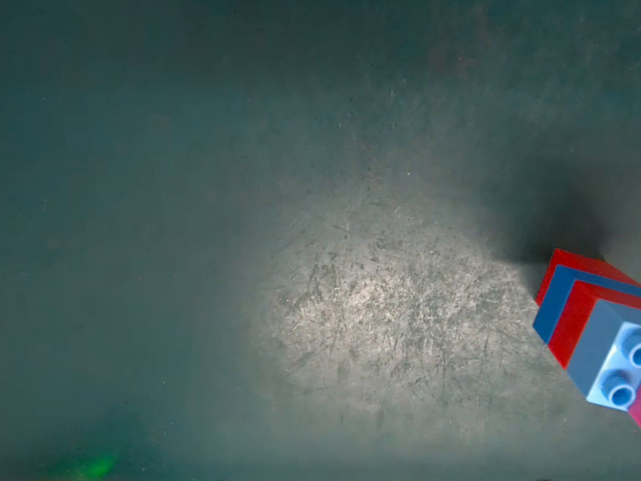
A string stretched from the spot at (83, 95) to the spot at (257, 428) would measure one hundred ninety-seven millimetres.
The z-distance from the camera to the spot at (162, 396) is two hundred seventy-one millimetres.
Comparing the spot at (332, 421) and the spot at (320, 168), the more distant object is the spot at (332, 421).
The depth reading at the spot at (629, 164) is one hundred ninety-eight millimetres.
